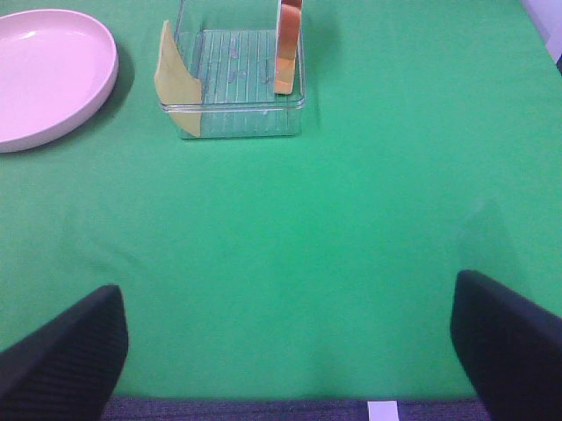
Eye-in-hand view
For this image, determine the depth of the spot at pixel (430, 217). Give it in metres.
It's 0.380 m away.
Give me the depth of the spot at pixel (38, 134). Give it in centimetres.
The spot at pixel (38, 134) sits about 41.2 cm away.
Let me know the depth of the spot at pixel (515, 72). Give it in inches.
Roughly 18.8 in.
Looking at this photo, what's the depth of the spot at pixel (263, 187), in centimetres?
Depth: 40.3 cm.
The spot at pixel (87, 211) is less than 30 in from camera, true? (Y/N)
Y.
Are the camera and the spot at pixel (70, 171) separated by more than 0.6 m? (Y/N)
N.
